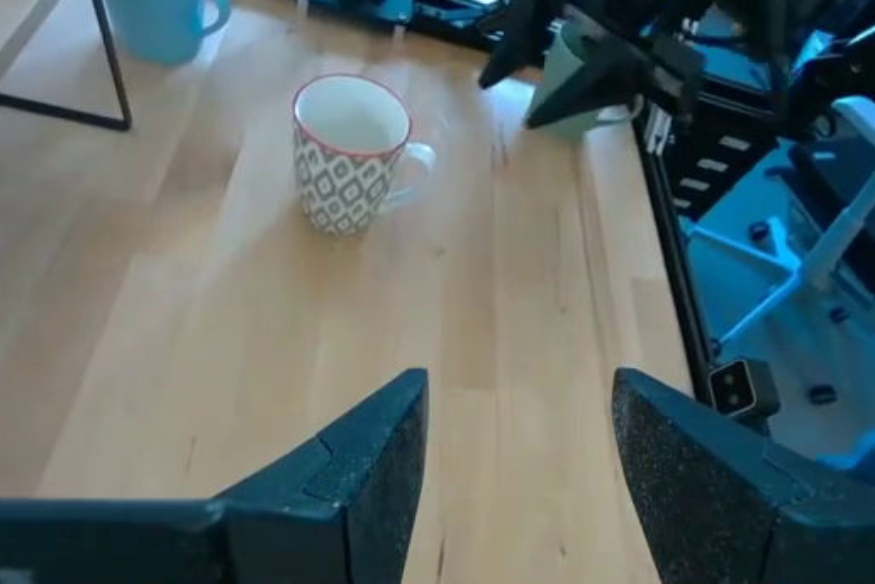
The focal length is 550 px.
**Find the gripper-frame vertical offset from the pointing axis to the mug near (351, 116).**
Shift 1.5in up.

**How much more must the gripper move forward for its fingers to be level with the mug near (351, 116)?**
14.0in or so.

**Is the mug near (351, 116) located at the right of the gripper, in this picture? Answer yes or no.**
no

